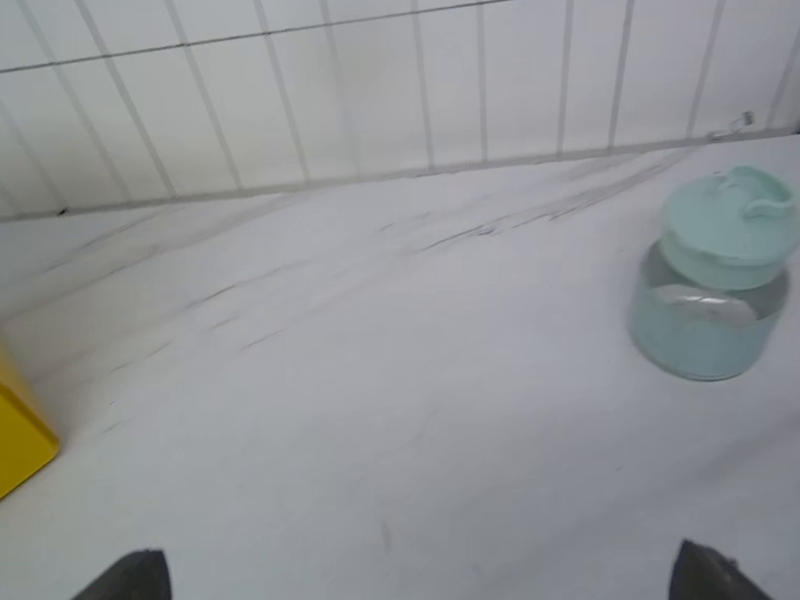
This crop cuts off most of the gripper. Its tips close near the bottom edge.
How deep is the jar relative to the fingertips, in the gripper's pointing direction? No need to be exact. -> 19 centimeters.
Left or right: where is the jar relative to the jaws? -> Right.
